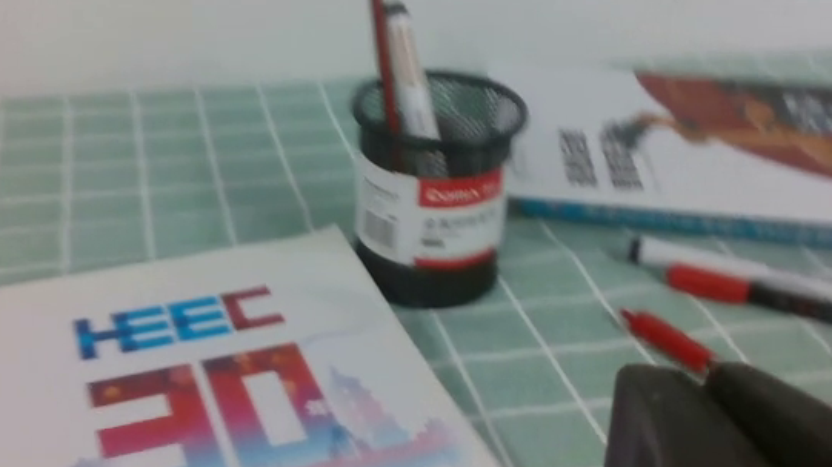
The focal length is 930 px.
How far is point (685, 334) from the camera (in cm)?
48.4
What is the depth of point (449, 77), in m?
0.516
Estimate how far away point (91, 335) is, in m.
0.452
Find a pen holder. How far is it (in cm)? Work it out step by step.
Location: (429, 194)
Endpoints: (439, 71), (439, 306)
Size in the image = 306 - 71 = 235 px
Real size ≈ 13.1 cm
Distance = focal length × real size / size in the image = 930 × 13.1 / 235 = 51.8 cm
